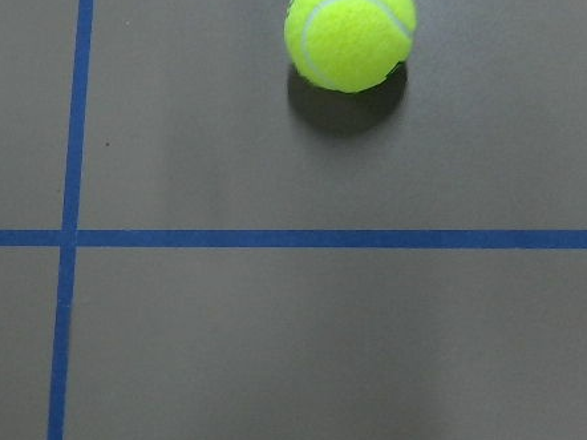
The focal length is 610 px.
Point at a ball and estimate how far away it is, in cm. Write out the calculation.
Location: (352, 11)
Endpoints: (287, 12), (412, 37)
Size in pixels = sqrt((412 - 287)**2 + (37 - 12)**2) = 127 px
Actual size ~ 6.5 cm
Distance from the camera = focal length * actual size / size in pixels = 610 * 6.5 / 127 = 31.2 cm
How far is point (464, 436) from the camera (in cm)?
31.8
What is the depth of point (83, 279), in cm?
36.2
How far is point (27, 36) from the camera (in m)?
0.392
